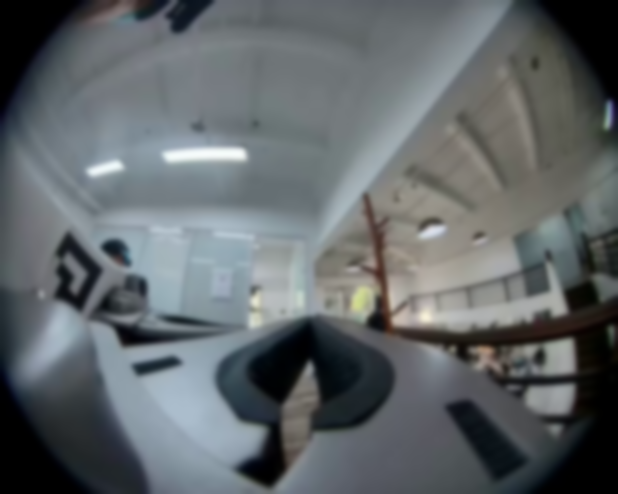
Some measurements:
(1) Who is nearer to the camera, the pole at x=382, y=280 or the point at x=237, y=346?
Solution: the point at x=237, y=346
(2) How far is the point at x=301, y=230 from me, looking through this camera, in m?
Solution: ~2.8 m
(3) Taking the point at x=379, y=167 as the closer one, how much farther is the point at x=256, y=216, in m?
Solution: ~1.6 m
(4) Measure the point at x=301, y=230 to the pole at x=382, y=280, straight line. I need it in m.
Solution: ~2.3 m
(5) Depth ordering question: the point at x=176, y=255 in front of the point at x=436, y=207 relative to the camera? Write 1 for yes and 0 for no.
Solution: 1
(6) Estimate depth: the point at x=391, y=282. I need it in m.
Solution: ~6.3 m
